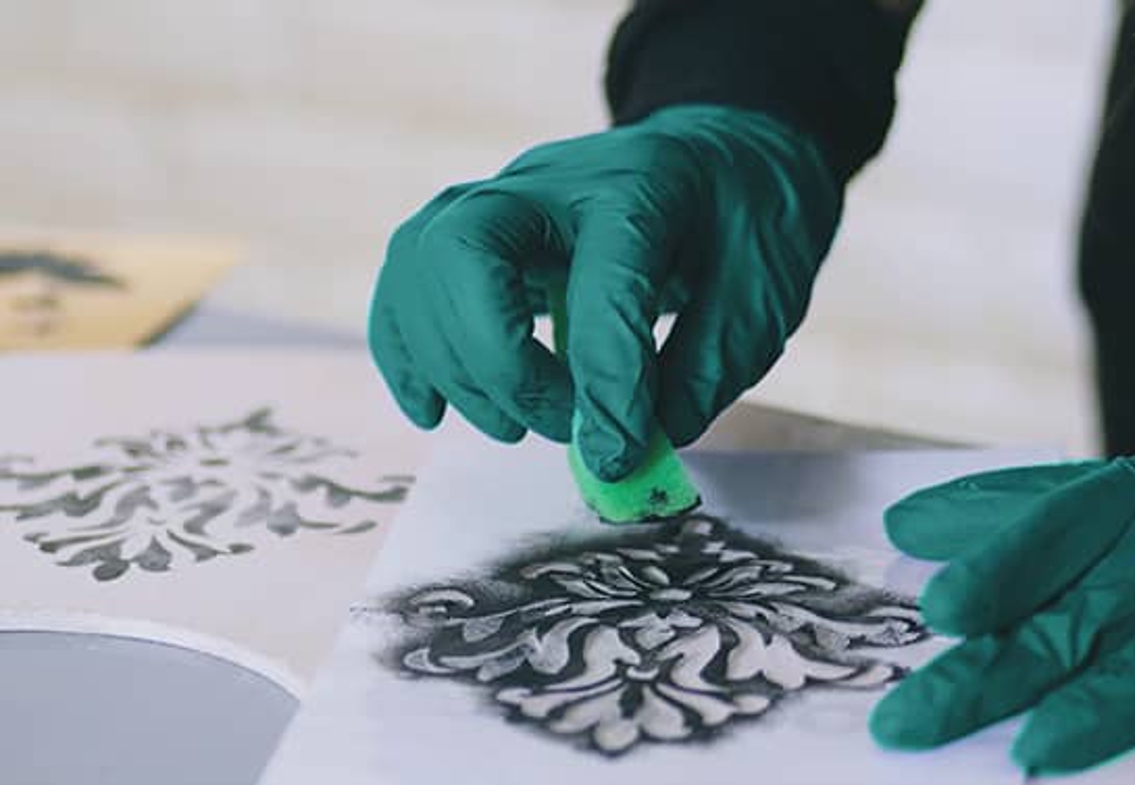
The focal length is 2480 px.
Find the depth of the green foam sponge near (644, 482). Around 65.9 cm
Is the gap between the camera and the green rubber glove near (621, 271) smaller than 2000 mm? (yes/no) Yes
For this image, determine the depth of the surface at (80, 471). Around 74.8 cm
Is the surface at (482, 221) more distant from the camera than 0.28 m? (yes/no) Yes
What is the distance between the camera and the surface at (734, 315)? Around 69.4 cm
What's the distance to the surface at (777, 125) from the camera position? Around 78.2 cm
